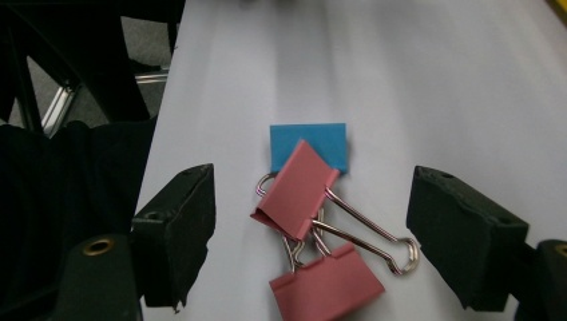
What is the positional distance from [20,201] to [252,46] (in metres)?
0.22

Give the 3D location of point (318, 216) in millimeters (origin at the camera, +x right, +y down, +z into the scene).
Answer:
(18, 27, 144)

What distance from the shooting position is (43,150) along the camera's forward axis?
27.2 centimetres

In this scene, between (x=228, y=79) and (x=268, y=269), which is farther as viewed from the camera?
(x=228, y=79)

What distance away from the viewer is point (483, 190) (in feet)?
0.50

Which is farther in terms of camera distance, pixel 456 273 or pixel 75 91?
pixel 75 91

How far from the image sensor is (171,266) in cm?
6.6

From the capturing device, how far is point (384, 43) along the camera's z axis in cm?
21.8

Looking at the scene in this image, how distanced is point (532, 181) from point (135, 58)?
1.42m

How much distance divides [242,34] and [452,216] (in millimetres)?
217

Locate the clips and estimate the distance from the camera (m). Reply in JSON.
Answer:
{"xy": [314, 221], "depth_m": 0.138}

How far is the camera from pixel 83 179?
0.836 feet

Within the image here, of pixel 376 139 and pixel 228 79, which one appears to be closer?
pixel 376 139

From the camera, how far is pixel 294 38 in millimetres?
231

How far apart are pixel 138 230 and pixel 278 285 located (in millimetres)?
77

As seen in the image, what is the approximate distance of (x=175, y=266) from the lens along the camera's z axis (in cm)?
6.8

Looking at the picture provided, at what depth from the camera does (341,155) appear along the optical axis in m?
0.16

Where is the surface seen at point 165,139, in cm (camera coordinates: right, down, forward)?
(-7.6, -1.3, 18.8)
